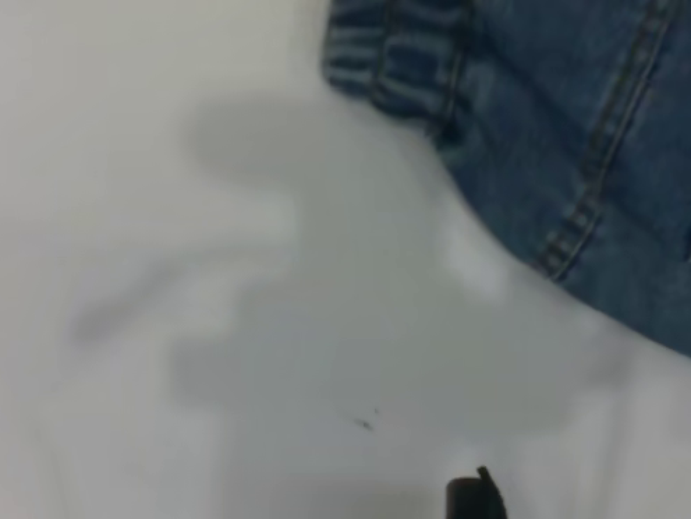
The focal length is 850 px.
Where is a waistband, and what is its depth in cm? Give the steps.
Pixel: (394, 52)
Edge pixels: (325, 45), (460, 68)
Span in pixels = √((460 − 325)² + (68 − 45)²) = 137 px
Physical span ≈ 4.2 cm
Depth = focal length × physical span ÷ span in pixels = 850 × 4.2 ÷ 137 = 26.1 cm
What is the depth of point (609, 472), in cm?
30.3
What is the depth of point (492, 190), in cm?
27.0
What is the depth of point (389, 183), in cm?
28.7
